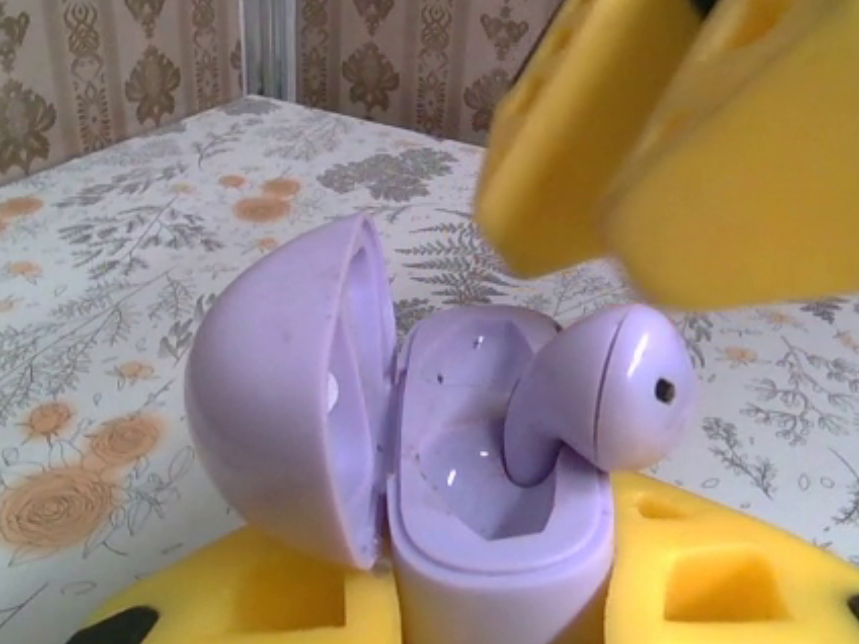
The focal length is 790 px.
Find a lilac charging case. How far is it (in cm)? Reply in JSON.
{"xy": [339, 440], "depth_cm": 7.0}
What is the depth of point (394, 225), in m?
0.561
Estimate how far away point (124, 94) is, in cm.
69.1
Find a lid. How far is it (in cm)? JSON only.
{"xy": [292, 349], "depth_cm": 6.8}
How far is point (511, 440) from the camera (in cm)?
8.2
